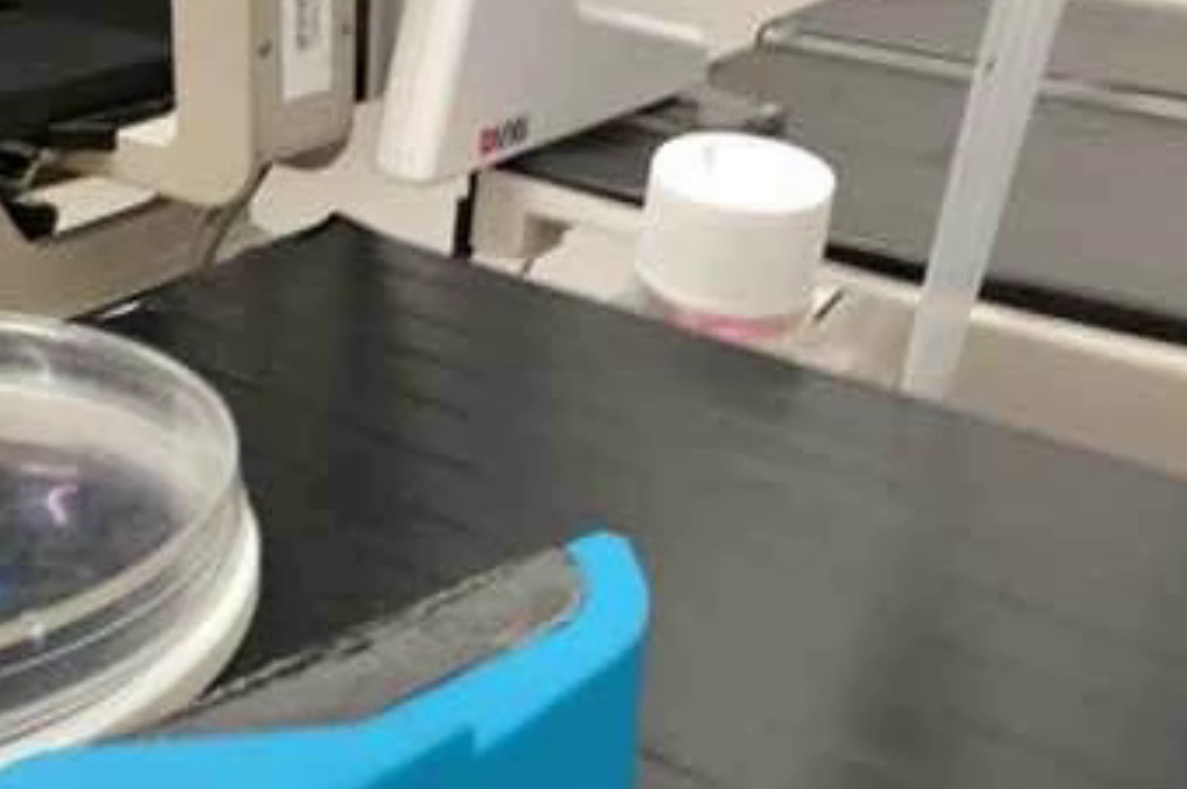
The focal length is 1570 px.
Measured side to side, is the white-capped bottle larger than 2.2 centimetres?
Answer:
yes
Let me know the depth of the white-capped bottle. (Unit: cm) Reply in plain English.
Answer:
The white-capped bottle sits about 31.9 centimetres away.
